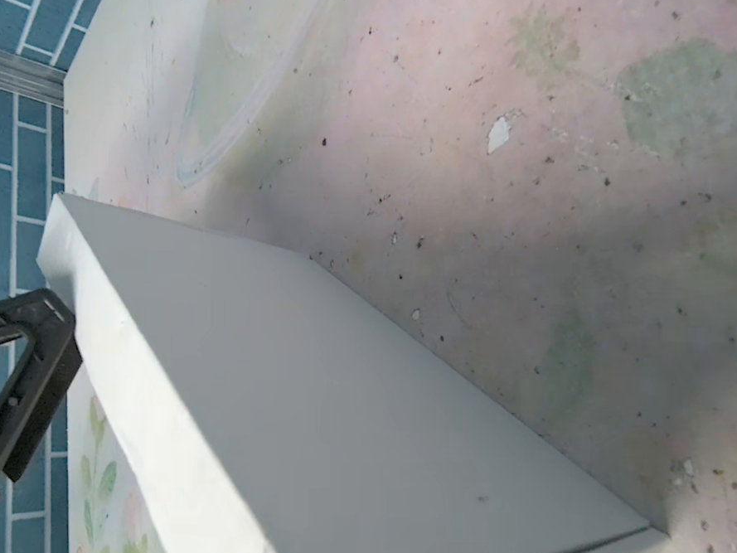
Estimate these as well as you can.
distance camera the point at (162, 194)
45.7 centimeters.
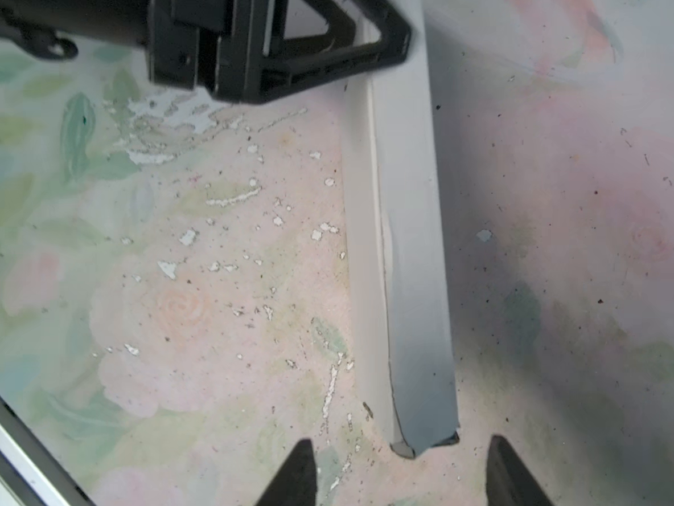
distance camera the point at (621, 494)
26.0 centimeters.
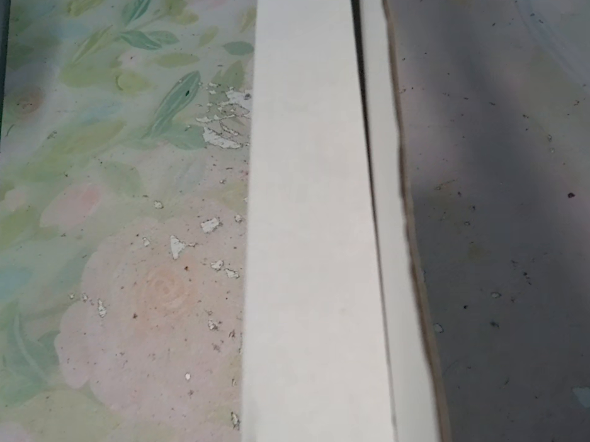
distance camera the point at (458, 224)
24.6 centimeters.
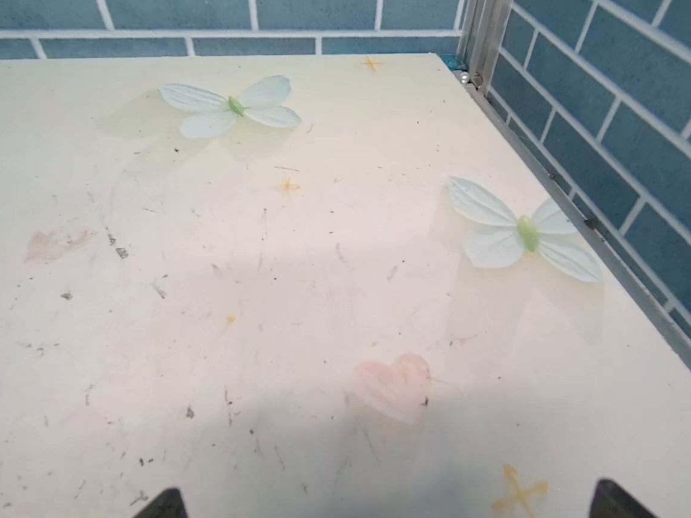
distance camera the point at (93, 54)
40.8 centimeters.
